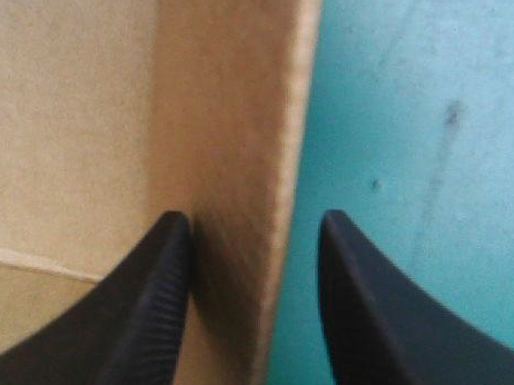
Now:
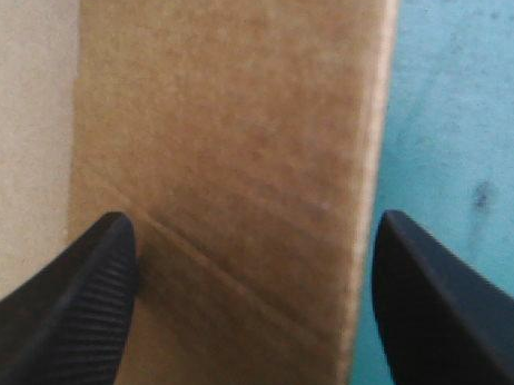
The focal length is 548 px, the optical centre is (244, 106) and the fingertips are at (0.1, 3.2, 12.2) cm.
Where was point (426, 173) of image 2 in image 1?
[404, 92]
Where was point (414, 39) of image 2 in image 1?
out of view
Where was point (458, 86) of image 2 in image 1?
[438, 11]
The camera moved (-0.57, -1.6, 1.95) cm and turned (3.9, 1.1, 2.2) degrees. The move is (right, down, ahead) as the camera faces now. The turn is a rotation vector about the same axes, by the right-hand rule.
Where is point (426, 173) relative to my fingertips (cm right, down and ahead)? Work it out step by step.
In image 1: (404, 92)
Lens distortion: small
Corrected for the turn = (404, 92) rotated by (-3.9, -1.1, -2.2) degrees = (393, 123)
Shift in y = 123 - 173 = -50 px
Pixels from centre = 123 - 106 = 17 px
Depth = (focal length * move down - pixels from centre * move ahead) / shift = (548 * (-1.6) - 17 * 1.95) / (-50) = (-876.8 - 33.15) / (-50) = -909.95 / (-50) = 18.2 cm
Right of the camera = (x - centre x) * depth / focal length = (426 - 244) * 18.2 / 548 = 6.0 cm
Down from the camera = (y - centre y) * depth / focal length = (173 - 106) * 18.2 / 548 = 2.2 cm
From the fingertips = (right, down, depth) - fingertips = (6.0, 2.2, 18.2) - (0.1, 3.2, 12.2) = (5.9, -1.0, 6.0) cm
Would closing now pinch that exact spot? no
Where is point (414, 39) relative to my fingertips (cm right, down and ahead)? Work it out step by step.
In image 1: out of view, so can't triangulate
Depth by eye ~ 18.1 cm
Right of the camera = (x - centre x) * depth / focal length = (414 - 244) * 18.1 / 548 = 5.6 cm
Down from the camera = (y - centre y) * depth / focal length = (39 - 106) * 18.1 / 548 = -2.2 cm
From the fingertips = (right, down, depth) - fingertips = (5.6, -2.2, 18.1) - (0.1, 3.2, 12.2) = (5.5, -5.4, 5.9) cm
Would closing now pinch that exact spot? no
